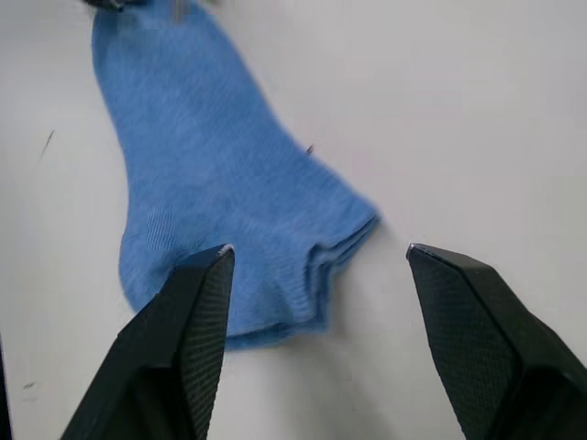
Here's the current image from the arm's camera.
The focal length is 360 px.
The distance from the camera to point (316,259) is 5 inches.
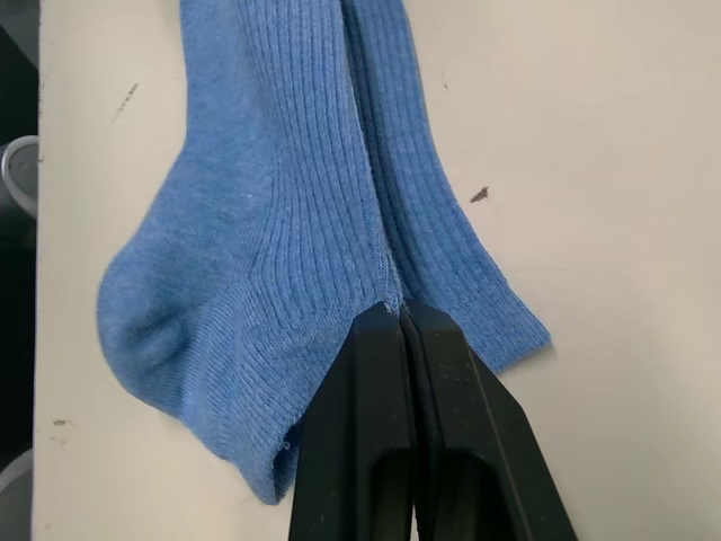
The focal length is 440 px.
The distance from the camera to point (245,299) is 5 inches.
